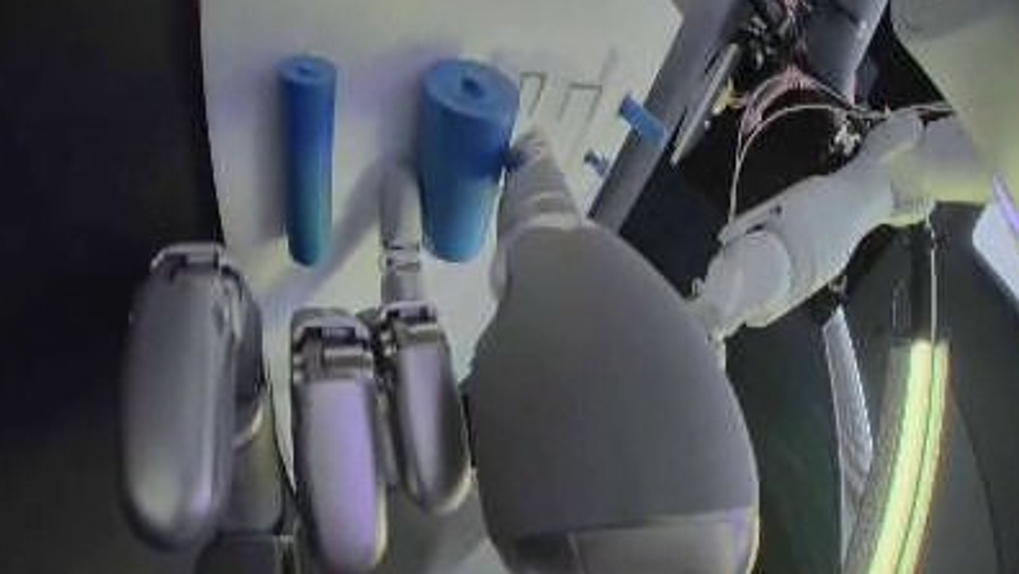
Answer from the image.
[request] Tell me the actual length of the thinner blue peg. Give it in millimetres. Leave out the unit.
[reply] 49
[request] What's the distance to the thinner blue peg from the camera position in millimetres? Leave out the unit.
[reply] 80
